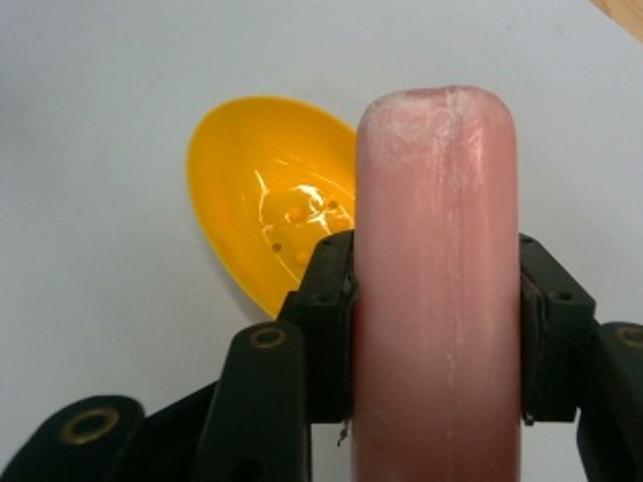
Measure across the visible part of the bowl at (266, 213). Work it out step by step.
Physical size ≈ 7.2 cm
Edges: (211, 248), (329, 114)
Size in pixels = √((329 − 211)² + (248 − 114)²) = 179 px
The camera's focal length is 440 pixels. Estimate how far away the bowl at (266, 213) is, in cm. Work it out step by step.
Depth = focal length × physical size / size in pixels = 440 × 7.2 / 179 = 17.7 cm
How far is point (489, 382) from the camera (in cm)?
7.5
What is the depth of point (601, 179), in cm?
23.1
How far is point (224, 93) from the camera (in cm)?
24.9
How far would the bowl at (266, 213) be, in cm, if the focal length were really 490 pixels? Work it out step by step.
Depth = focal length × physical size / size in pixels = 490 × 7.2 / 179 = 19.7 cm
